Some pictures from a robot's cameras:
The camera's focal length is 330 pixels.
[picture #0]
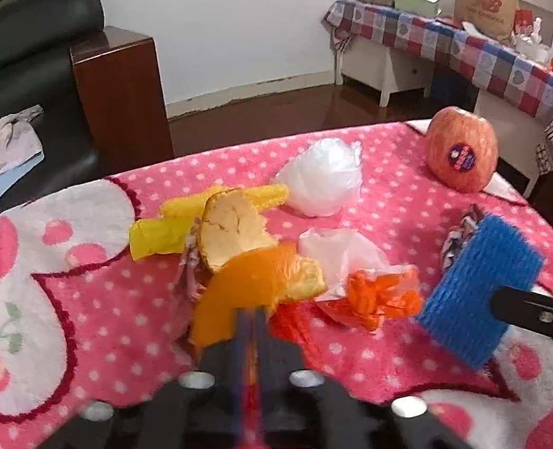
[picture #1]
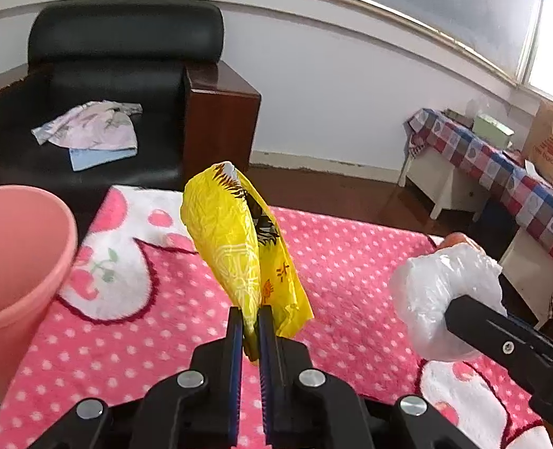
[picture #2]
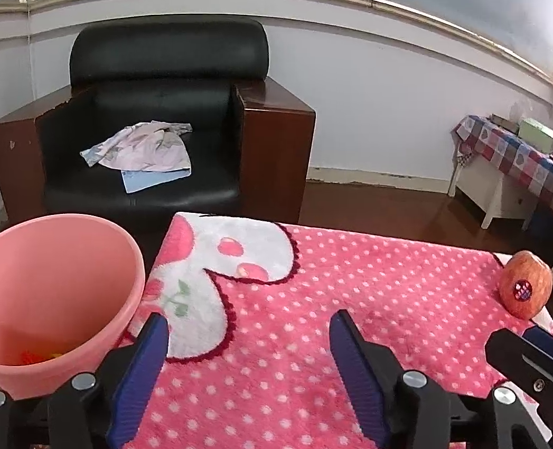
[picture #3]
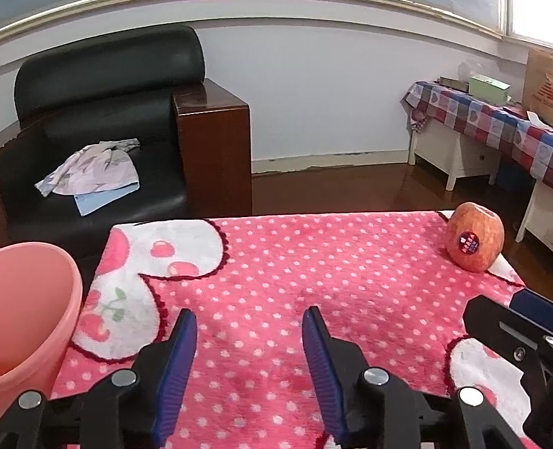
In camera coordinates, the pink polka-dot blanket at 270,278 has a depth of 0.341 metres.
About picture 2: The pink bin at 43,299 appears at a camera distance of 0.337 metres.
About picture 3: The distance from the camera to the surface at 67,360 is 0.223 metres.
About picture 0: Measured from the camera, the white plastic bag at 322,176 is 0.224 metres away.
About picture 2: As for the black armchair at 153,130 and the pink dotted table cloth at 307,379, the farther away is the black armchair.
